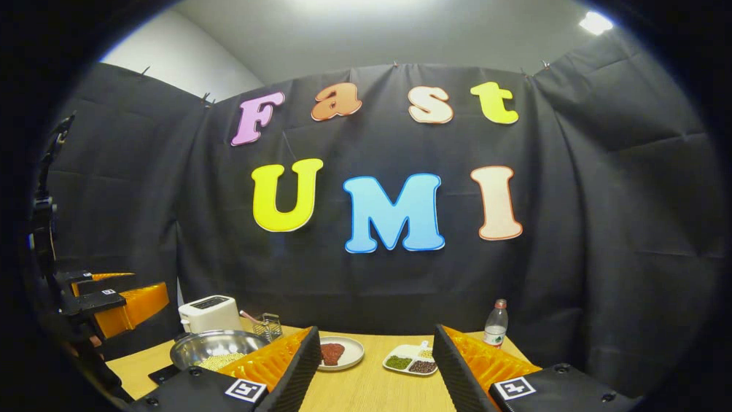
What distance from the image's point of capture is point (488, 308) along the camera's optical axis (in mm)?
708

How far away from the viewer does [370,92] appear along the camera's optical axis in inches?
40.18

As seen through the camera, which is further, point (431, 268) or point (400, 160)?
point (400, 160)

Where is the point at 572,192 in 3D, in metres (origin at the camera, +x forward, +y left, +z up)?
(0.682, -0.834, 0.099)

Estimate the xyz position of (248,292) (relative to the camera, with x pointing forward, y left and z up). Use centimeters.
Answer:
(86.2, 51.4, -40.4)

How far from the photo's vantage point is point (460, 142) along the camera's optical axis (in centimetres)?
86.7

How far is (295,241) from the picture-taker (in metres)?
0.892

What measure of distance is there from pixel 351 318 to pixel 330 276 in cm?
20.2

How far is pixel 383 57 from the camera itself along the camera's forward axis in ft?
5.945

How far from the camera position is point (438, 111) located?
929 mm

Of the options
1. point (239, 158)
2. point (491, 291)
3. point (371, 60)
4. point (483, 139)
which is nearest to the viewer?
point (491, 291)

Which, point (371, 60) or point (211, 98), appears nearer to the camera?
point (211, 98)

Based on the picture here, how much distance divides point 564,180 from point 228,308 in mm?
1388

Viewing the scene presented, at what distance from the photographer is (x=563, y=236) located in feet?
2.183

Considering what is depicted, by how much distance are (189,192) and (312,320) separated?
3.042 feet

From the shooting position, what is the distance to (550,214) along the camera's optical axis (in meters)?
0.700

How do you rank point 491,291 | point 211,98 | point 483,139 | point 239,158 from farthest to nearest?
1. point 211,98
2. point 239,158
3. point 483,139
4. point 491,291

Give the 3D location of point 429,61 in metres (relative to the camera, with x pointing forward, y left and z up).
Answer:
(1.676, -0.535, 1.491)

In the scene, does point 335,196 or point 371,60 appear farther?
point 371,60

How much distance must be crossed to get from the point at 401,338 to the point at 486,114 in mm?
1099

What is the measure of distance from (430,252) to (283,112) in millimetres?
1028

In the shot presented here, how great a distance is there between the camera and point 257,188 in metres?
0.957

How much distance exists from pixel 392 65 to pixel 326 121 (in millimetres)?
533
